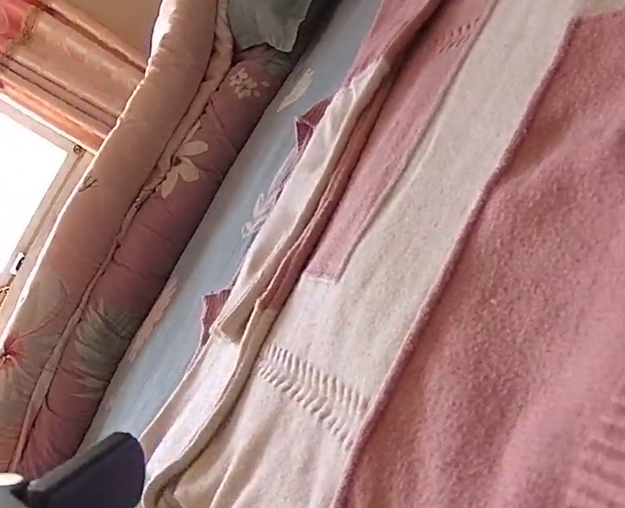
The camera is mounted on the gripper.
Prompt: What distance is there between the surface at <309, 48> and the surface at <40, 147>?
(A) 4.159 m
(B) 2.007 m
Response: B

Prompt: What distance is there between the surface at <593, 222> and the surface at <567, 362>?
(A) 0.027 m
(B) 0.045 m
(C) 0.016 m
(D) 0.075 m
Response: B

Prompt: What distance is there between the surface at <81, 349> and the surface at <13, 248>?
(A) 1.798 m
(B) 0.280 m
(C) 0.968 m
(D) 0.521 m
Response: A

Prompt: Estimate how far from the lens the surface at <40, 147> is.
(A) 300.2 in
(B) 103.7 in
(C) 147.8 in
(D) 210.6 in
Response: B

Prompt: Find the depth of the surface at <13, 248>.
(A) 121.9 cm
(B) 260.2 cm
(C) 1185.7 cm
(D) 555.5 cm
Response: B

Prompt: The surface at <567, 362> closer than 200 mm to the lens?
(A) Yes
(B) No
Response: A

